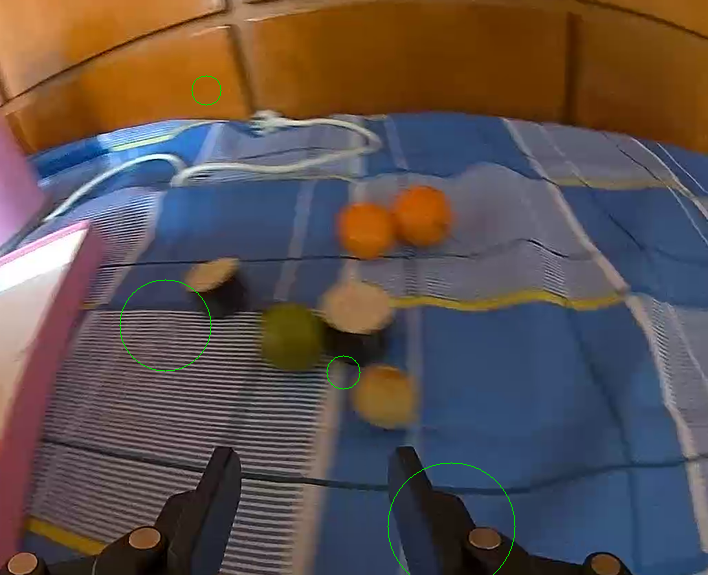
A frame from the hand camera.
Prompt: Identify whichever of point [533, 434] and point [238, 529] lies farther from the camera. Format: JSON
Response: {"answer": "point [533, 434]"}

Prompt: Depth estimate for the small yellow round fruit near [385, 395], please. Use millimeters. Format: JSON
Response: {"answer_mm": 168}

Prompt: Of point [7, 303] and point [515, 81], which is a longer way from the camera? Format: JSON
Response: {"answer": "point [515, 81]"}

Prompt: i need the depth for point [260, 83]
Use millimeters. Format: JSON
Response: {"answer_mm": 466}

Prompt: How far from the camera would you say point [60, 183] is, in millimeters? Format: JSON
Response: {"answer_mm": 474}

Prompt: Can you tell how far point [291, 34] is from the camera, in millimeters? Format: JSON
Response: {"answer_mm": 423}

